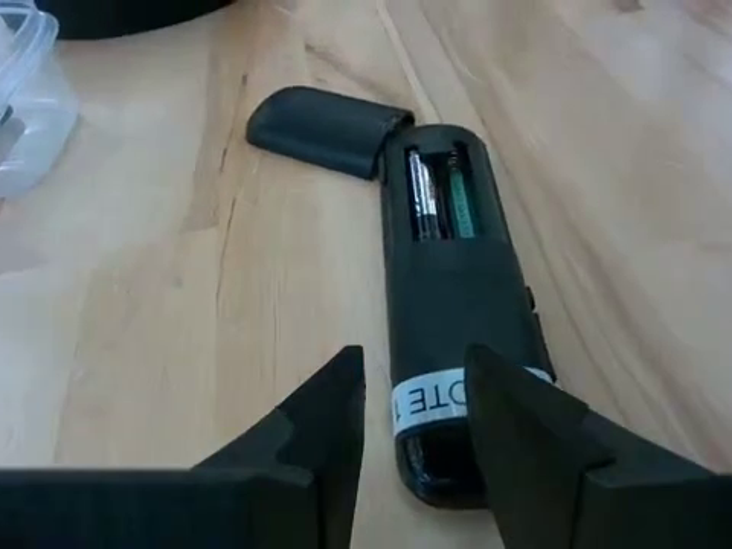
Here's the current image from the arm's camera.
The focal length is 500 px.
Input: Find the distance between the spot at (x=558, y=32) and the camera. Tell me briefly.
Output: Roughly 25.6 cm.
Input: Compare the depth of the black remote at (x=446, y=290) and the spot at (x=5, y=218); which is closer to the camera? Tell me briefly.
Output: The black remote at (x=446, y=290), by the look of it.
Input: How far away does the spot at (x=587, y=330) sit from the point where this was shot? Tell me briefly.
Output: Looks like 14.5 cm.
